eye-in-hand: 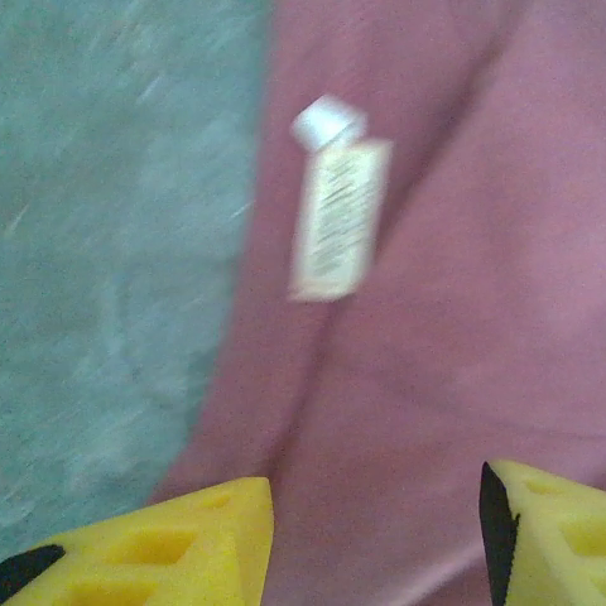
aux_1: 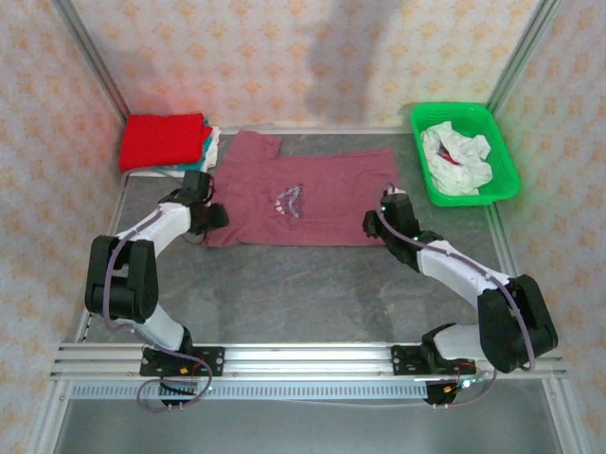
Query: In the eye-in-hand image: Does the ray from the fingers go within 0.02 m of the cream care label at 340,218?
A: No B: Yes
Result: A
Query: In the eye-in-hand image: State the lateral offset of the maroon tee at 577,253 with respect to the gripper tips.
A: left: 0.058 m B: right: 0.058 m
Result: B
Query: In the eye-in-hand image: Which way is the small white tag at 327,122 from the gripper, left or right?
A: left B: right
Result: A
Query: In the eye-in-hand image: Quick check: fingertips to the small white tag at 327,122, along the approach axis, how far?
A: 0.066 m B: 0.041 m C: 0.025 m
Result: A
